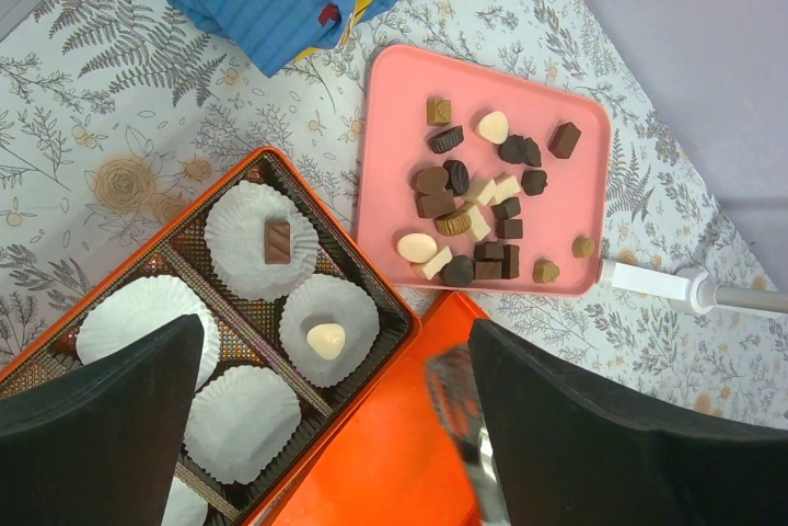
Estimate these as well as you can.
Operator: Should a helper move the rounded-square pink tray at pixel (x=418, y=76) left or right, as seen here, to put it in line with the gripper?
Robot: Left.
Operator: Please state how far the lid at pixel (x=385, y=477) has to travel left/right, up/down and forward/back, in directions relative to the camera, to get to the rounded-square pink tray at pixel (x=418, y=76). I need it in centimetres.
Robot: Right by 3.0 centimetres; up by 38.7 centimetres; back by 1.2 centimetres.
